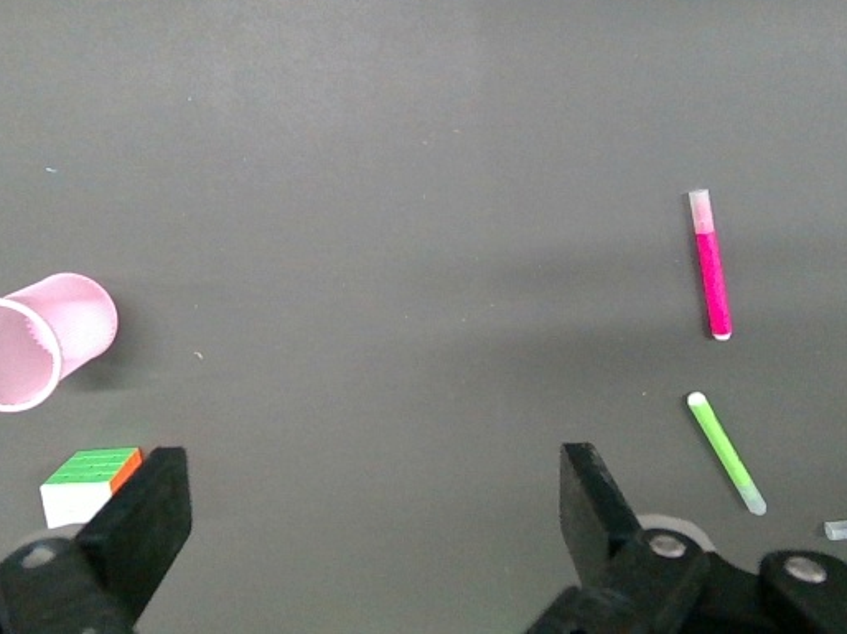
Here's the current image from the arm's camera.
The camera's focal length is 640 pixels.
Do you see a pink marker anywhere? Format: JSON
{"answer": true}
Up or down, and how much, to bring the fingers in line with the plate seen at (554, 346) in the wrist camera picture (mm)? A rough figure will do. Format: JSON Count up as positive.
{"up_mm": null}
